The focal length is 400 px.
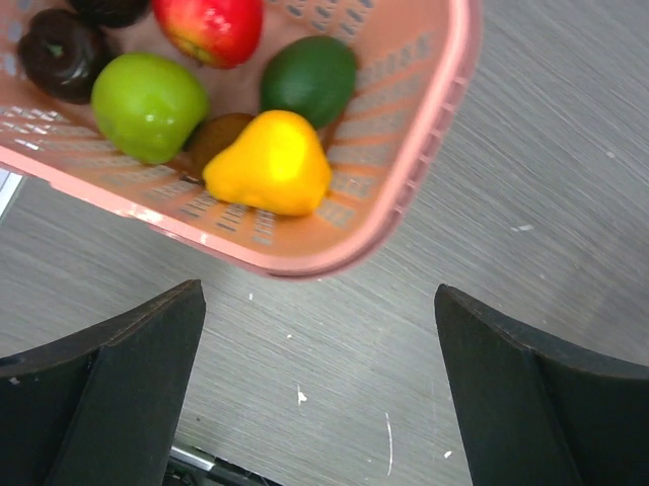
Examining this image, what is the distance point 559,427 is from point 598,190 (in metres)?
0.445

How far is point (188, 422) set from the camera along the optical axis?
400 mm

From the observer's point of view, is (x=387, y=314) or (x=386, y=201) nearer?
(x=386, y=201)

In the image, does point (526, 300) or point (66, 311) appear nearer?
point (66, 311)

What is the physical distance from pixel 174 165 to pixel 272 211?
0.102 meters

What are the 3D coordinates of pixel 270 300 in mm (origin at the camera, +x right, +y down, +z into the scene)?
(-53, 54, 390)

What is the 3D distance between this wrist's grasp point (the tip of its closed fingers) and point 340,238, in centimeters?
7.1

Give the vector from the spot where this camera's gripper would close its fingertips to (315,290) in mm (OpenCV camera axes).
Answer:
(-7, 28, 246)

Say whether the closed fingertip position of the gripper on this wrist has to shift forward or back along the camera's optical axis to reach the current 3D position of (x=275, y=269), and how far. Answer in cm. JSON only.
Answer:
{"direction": "forward", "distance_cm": 5.9}

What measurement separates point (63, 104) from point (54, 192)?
7.7 cm

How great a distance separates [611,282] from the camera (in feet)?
1.468

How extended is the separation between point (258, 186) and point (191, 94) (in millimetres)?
83

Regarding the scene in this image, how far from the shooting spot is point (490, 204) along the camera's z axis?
1.339ft

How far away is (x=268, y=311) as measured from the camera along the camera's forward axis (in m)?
0.392

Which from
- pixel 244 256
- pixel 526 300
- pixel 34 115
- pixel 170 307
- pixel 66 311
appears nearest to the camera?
pixel 170 307

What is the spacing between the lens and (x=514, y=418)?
0.288 feet

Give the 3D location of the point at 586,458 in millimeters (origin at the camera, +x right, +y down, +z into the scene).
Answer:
(45, 37, 67)

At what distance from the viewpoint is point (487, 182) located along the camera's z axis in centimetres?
40.3

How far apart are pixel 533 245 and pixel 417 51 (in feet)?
0.925

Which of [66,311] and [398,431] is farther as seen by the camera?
[398,431]

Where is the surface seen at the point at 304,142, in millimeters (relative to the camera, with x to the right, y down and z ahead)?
(-13, -69, 266)

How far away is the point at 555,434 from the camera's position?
7.2 cm

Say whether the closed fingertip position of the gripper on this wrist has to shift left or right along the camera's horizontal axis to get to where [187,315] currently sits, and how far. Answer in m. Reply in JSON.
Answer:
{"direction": "left", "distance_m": 0.043}

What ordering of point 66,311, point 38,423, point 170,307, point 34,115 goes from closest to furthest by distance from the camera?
point 38,423 → point 170,307 → point 34,115 → point 66,311

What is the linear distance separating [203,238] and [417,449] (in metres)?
0.377

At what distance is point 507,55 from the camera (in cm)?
38.4

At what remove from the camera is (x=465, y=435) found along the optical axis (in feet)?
0.385
